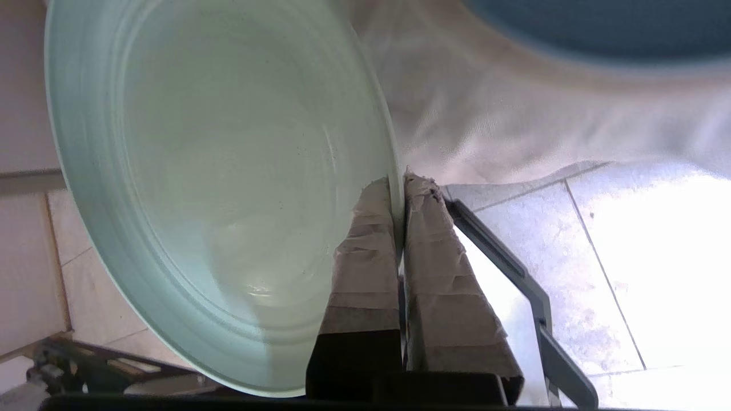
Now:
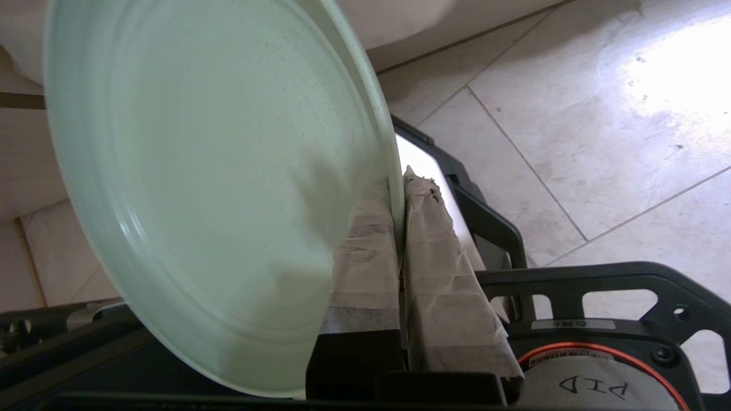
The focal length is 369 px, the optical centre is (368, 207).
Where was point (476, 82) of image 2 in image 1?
[576, 180]
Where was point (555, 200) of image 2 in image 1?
[624, 320]
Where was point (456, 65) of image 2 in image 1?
hidden
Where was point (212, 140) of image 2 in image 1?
out of view
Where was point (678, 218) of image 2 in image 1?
out of view
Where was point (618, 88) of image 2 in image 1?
out of view
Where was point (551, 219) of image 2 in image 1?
[614, 336]
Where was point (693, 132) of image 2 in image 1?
out of view
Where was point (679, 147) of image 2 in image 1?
out of view
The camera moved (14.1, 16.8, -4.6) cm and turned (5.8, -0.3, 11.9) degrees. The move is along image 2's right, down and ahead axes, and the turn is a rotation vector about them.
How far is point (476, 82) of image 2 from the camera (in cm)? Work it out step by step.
In image 1: (576, 180)
Lens distortion: small
With the camera's turn undone = (576, 180) rotated by (-5.8, 0.3, -11.9) degrees = (571, 175)
Disparity in x = 571 - 476 = 95 px
Pixels from centre = 571 - 368 = 203 px
Depth = (focal length * move right - pixels from centre * move ahead) / disparity = (369 * 14.1 - 203 * (-4.6)) / 95 = (5202.9 - (-933.8)) / 95 = 6136.7 / 95 = 64.6 cm
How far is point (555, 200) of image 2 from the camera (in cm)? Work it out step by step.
In image 1: (624, 320)
Lens distortion: small
With the camera's turn undone = (624, 320) rotated by (-5.8, 0.3, -11.9) degrees = (657, 304)
Disparity in y = 304 - 200 = 104 px
Pixels from centre = 304 - 207 = 97 px
Depth = (focal length * move down - pixels from centre * move ahead) / disparity = (369 * 16.8 - 97 * (-4.6)) / 104 = (6199.2 - (-446.2)) / 104 = 6645.4 / 104 = 63.9 cm
